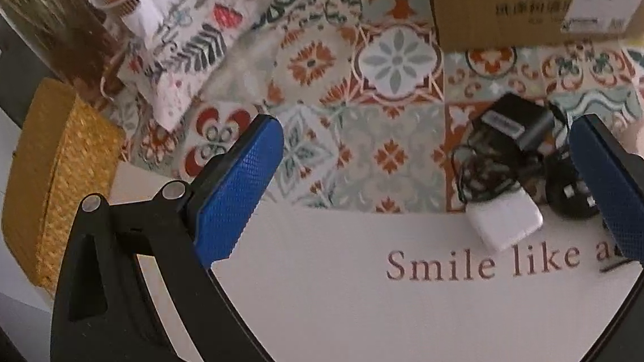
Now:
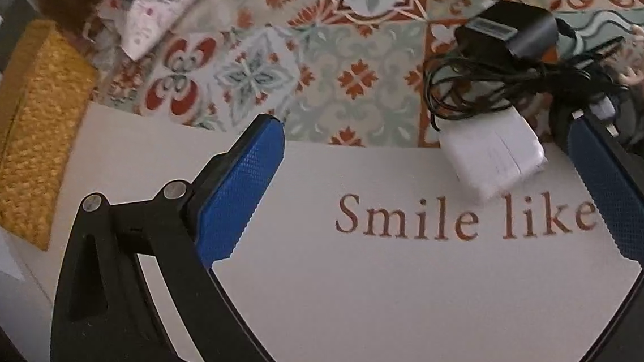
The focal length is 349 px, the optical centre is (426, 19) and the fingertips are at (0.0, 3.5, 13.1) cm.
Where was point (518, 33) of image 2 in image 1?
[525, 131]
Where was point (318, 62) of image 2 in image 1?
[353, 140]
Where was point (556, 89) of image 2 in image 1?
[552, 169]
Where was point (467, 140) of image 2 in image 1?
[487, 213]
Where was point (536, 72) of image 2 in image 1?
[538, 162]
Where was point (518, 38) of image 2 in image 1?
[524, 135]
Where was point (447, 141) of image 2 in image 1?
[470, 209]
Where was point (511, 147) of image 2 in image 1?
[519, 217]
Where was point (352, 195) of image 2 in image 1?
[397, 251]
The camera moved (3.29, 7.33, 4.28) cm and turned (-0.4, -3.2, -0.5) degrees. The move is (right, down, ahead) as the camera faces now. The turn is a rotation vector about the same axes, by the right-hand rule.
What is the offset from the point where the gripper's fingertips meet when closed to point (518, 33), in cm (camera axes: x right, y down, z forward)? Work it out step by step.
In image 1: (525, 131)
Lens distortion: too large to triangulate
Depth ≈ 19.3 cm
Right of the camera = (x - centre x) × depth / focal length = (518 - 426) × 19.3 / 349 = 5.1 cm
Down from the camera = (y - centre y) × depth / focal length = (33 - 19) × 19.3 / 349 = 0.8 cm
Offset = (right, down, depth) - fingertips = (5.1, 0.8, 19.3) - (0.0, 3.5, 13.1) = (5.1, -2.7, 6.2) cm
Is that point where the fingertips would close? no
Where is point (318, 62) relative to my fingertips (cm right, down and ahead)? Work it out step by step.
In image 1: (353, 140)
Lens distortion: too large to triangulate
Depth ≈ 25.4 cm
Right of the camera ≈ -8.2 cm
Down from the camera ≈ 3.3 cm
Offset = (right, down, depth) - fingertips = (-8.2, 3.3, 25.4) - (0.0, 3.5, 13.1) = (-8.2, -0.2, 12.3) cm
Is that point where the fingertips would close? no
